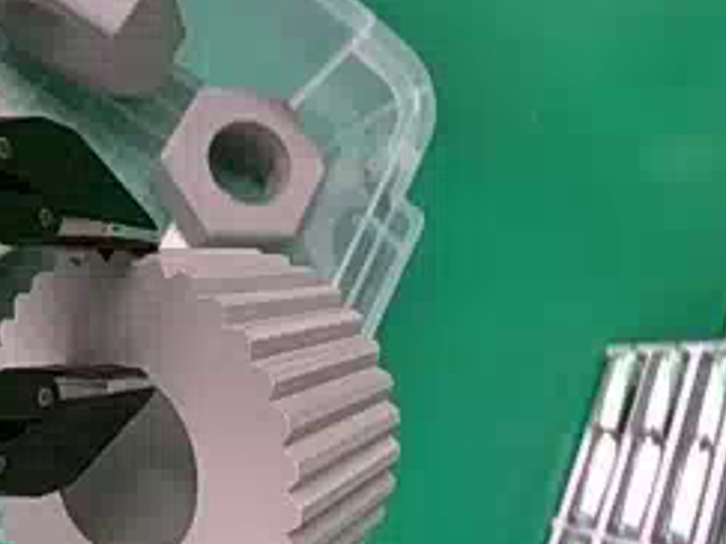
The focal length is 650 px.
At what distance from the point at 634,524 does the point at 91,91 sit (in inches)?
18.19

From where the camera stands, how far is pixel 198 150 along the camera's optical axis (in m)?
0.369

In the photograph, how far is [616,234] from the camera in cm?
59.6

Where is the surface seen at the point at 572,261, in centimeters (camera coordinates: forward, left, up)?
(56.7, -18.8, 0.9)

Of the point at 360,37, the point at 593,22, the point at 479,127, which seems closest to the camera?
the point at 360,37

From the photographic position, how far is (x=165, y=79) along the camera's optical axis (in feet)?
1.362

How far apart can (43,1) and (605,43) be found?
19.72 inches

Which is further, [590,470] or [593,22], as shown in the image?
[593,22]

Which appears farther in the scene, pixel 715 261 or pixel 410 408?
pixel 715 261

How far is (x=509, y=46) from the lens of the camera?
1.863 ft

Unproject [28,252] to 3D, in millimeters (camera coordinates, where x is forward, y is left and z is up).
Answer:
(366, 181, 10)

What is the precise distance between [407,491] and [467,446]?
2.41 inches

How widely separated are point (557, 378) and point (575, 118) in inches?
9.50

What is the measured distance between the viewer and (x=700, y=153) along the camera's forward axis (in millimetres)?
668

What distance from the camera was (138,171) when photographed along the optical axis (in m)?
0.406

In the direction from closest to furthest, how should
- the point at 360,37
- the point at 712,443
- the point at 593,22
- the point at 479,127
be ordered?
the point at 360,37 → the point at 712,443 → the point at 479,127 → the point at 593,22

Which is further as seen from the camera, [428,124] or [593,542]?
[593,542]

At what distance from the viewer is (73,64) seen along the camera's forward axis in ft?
1.203

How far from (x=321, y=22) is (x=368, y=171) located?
0.078 metres

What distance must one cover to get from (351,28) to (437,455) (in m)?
0.305

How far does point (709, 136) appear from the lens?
68.0 cm

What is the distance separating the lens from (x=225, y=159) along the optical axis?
0.421 metres

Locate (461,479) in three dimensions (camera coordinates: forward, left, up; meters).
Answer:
(0.485, -0.076, -0.160)
